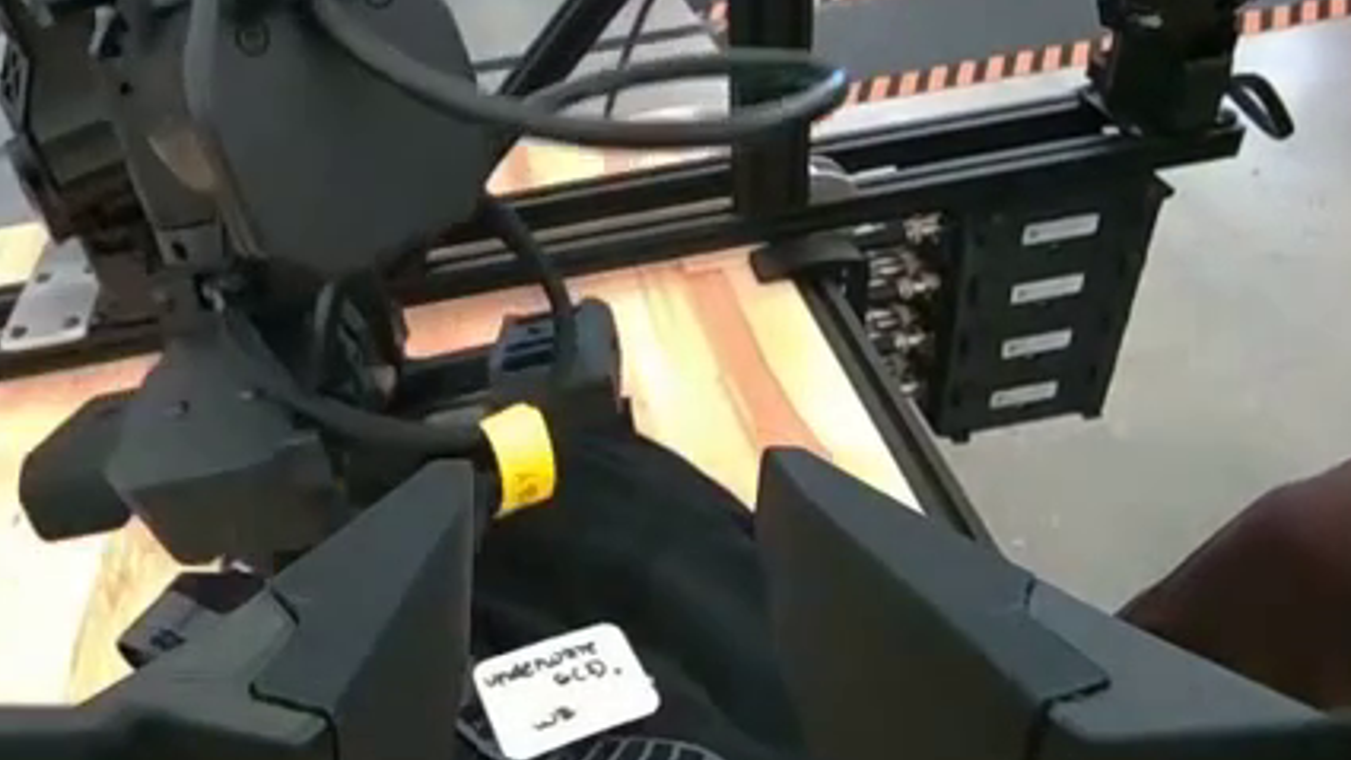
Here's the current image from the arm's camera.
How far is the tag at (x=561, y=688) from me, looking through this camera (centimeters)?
Along the camera's viewing axis, the tag at (x=561, y=688) is 33.1 centimeters out.
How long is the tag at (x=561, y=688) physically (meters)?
Based on the photo, the length of the tag at (x=561, y=688) is estimated at 0.053 meters.
